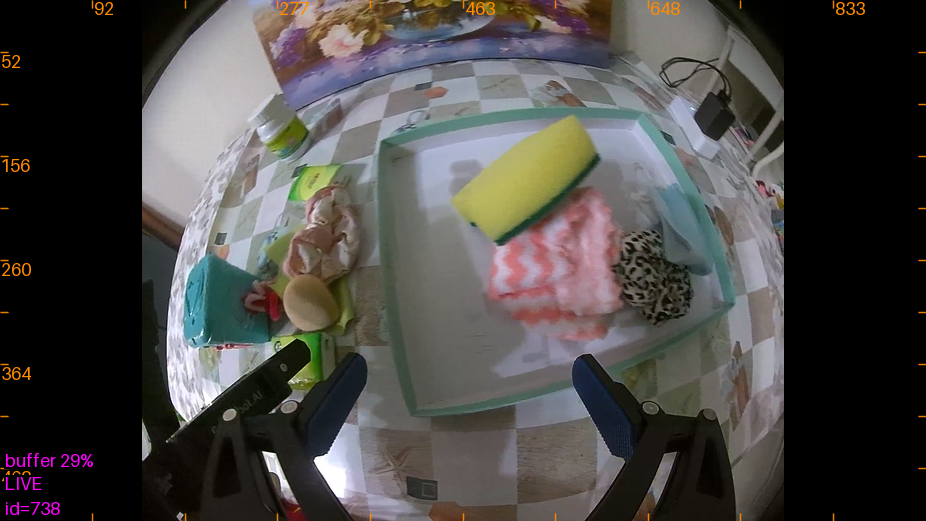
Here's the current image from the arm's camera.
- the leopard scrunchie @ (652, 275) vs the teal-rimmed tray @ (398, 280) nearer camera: leopard scrunchie
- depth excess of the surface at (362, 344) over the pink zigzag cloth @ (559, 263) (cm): 4.2
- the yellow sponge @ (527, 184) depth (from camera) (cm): 10.3
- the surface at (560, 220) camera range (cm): 12.8
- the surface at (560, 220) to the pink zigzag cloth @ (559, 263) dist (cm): 2.5
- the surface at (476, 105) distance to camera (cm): 25.3
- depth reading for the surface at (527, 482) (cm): 12.0
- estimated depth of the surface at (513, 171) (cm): 10.5
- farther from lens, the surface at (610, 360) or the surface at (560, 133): surface at (610, 360)
